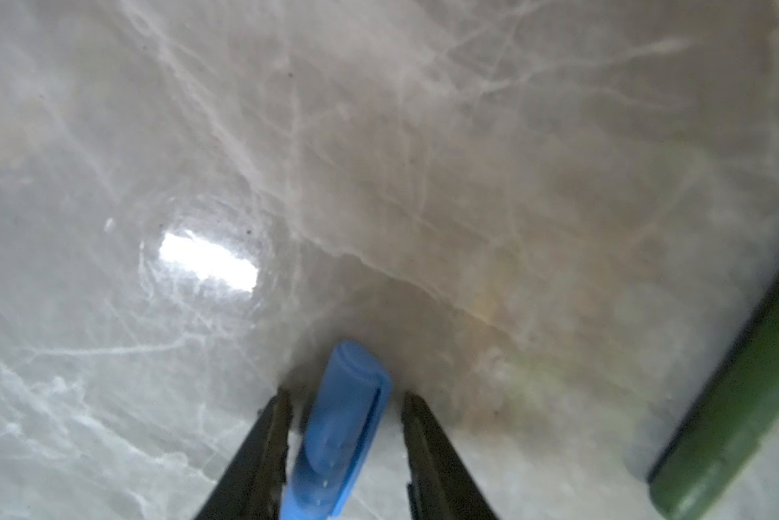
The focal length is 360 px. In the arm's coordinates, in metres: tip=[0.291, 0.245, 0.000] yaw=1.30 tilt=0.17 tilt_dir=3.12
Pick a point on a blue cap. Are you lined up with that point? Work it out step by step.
Blue cap: at (353, 391)
Going straight down, the gripper lands at: (340, 417)
Error right in the image ≈ 0.004 m
Error up in the image ≈ 0.013 m
Image right, in the arm's axes = (cos(yaw), sin(yaw)) = (cos(1.30), sin(1.30)) = (0.267, 0.964)
Image up, in the arm's axes = (-sin(yaw), cos(yaw)) = (-0.964, 0.267)
Move = error right × image right + error up × image up = 0.004 × (0.267, 0.964) + 0.013 × (-0.964, 0.267) = (-0.011, 0.007) m
Target = tip + move = (0.291, 0.245) + (-0.011, 0.007) = (0.280, 0.252) m
Distance to move = √((-0.011)² + 0.007²) = 0.013 m
Lined up (within 0.02 m)? 0.013 < 0.02, so yes
